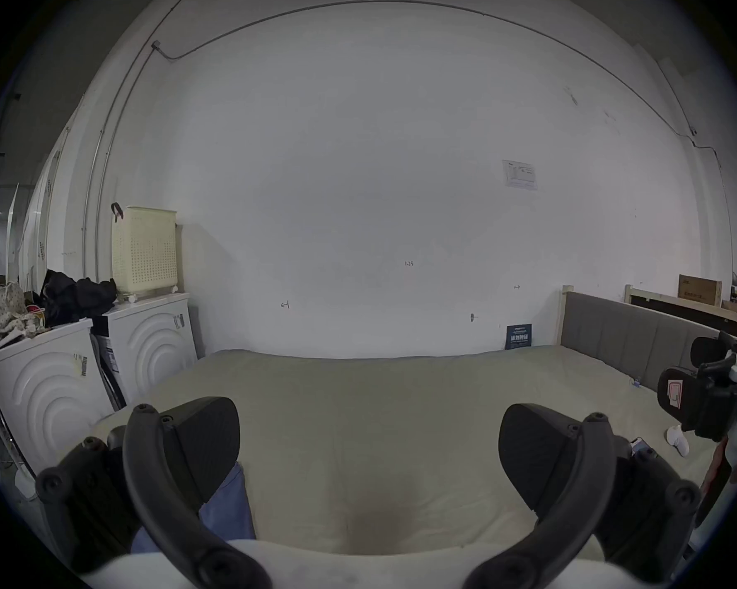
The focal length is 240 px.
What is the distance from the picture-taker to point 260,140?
41.65 inches

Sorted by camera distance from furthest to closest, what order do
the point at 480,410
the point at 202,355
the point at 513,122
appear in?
the point at 202,355 → the point at 513,122 → the point at 480,410

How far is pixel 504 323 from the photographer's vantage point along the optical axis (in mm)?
1158

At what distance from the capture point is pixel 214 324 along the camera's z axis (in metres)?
1.233

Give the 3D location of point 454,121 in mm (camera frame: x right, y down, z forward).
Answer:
(469, -952, 1009)

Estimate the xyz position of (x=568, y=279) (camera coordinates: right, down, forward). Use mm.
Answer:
(1231, -93, 1102)

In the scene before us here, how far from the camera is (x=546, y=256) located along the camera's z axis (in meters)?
1.093

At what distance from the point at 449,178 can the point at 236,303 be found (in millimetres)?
1339

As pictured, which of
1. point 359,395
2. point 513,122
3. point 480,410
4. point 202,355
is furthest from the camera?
point 202,355

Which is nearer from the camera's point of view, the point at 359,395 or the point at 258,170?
the point at 359,395

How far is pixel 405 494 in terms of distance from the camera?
1.223ft

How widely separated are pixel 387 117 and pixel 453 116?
0.378 meters

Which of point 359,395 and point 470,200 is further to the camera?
point 470,200

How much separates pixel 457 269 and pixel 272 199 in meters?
1.027

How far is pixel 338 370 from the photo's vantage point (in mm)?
1007

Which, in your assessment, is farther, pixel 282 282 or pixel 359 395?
pixel 282 282

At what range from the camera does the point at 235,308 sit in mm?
1211

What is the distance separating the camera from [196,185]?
110.7 cm

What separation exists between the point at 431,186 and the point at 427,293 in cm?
54.4

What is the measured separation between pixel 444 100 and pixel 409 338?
1.366m

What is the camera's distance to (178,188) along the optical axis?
3.644 ft

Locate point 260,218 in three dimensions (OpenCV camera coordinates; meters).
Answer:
(-0.577, -0.403, 1.129)

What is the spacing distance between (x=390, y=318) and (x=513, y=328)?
0.714 m
